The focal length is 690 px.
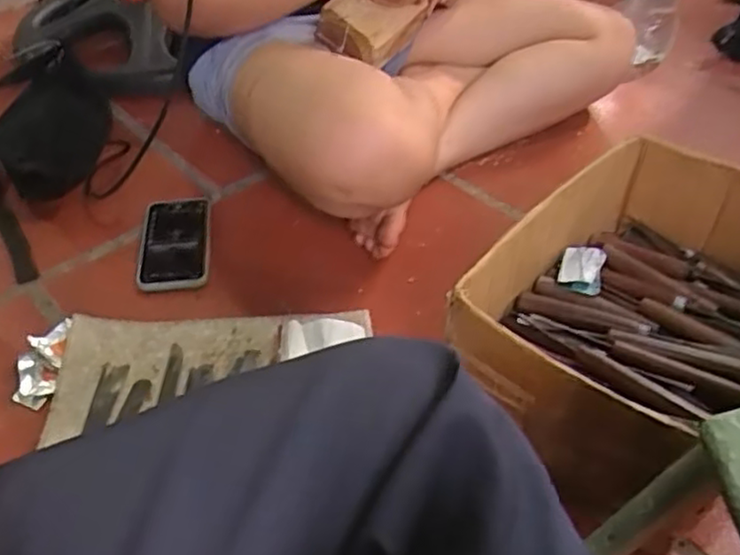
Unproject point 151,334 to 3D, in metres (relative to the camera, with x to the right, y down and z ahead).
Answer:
(-0.224, 0.059, 0.696)

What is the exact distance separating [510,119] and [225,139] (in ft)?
1.308

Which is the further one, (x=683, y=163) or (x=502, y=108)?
(x=502, y=108)

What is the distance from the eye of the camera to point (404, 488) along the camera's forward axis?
0.330 m

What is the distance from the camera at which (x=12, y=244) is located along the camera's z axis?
2.655 ft

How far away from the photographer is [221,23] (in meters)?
0.873

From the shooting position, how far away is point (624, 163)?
0.707 metres

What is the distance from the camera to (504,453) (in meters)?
0.356

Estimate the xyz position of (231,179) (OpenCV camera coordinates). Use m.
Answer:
(-0.189, -0.134, 0.935)

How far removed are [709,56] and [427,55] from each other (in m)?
0.486

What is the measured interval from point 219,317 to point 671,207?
472 millimetres

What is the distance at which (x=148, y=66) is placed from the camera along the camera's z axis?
3.466 feet

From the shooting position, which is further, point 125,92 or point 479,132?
point 125,92

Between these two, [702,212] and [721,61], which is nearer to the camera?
[702,212]

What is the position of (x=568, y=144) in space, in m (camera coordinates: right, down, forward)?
(0.274, -0.184, 0.971)

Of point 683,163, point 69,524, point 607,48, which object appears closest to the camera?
point 69,524

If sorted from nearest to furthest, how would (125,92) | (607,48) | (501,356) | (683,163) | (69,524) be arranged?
(69,524)
(501,356)
(683,163)
(607,48)
(125,92)

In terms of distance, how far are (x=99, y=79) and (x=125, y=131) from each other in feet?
0.439

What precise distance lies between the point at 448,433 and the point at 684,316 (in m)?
0.384

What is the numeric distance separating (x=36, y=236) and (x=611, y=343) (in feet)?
2.161

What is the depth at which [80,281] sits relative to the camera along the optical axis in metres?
0.766

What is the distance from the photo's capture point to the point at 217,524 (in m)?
0.310

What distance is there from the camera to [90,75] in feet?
3.442
